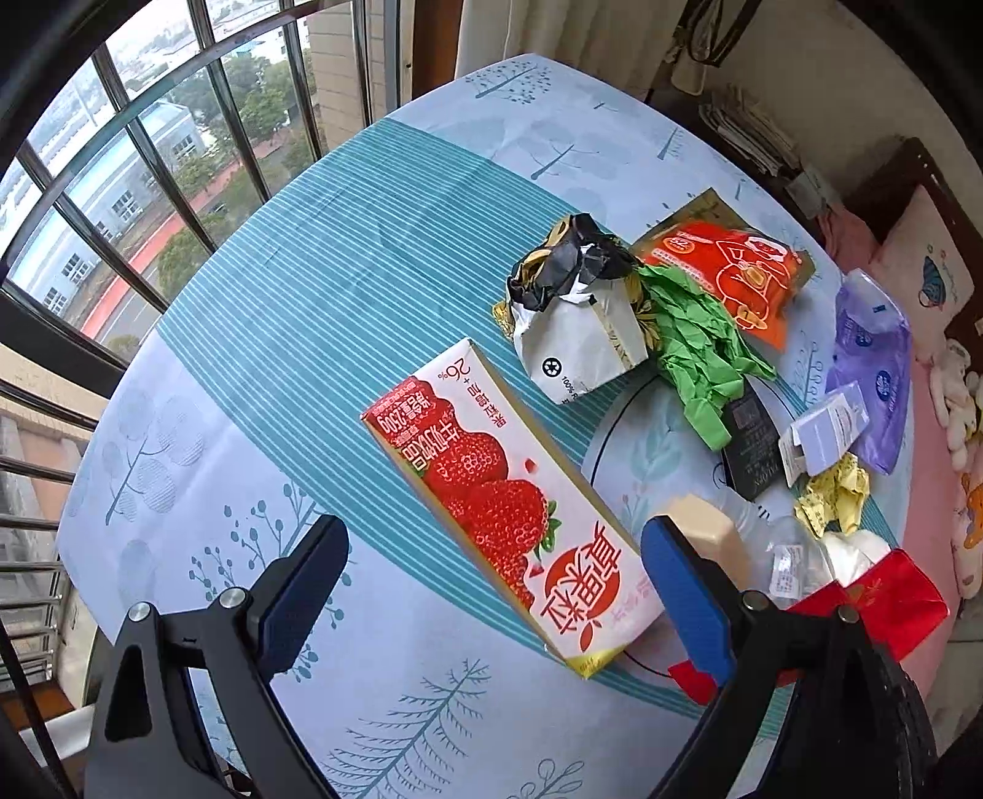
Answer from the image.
**The strawberry drink carton located at (x=489, y=472) is fixed. To meet it, should the orange snack bag located at (x=745, y=270) go farther from the camera or closer to the camera? Reply with one of those two words.**
Closer.

**To reach the orange snack bag located at (x=745, y=270), does the strawberry drink carton located at (x=489, y=472) need to go left or right, judging by the image?**
Right.

**Does the strawberry drink carton located at (x=489, y=472) measure narrower than 6.3cm? True or false?**
True.

**In this photo, which way must the strawberry drink carton located at (x=489, y=472) travel vertically to reach the orange snack bag located at (x=745, y=270): up or down?**
Up.

